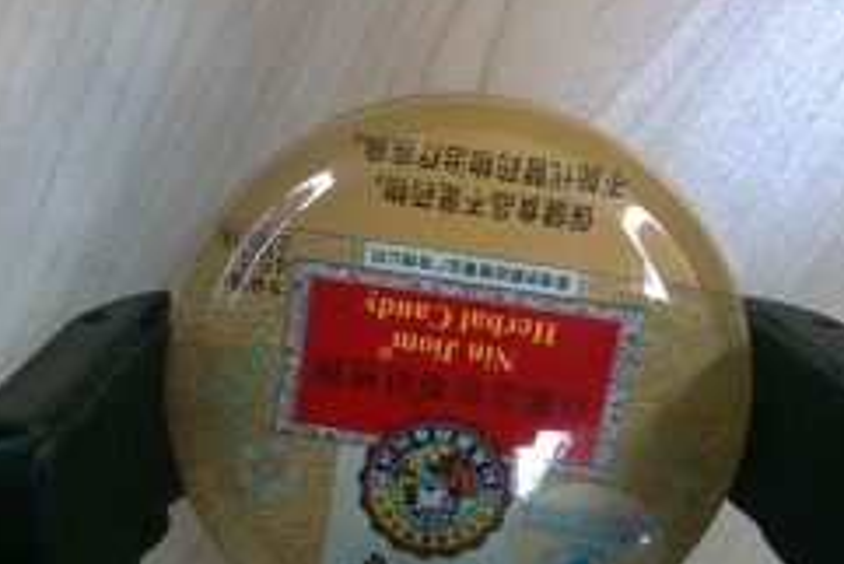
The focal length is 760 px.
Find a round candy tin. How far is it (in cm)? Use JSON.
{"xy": [457, 369], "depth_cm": 8.4}
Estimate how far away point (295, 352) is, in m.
0.09
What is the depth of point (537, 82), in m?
0.11
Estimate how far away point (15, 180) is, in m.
0.12
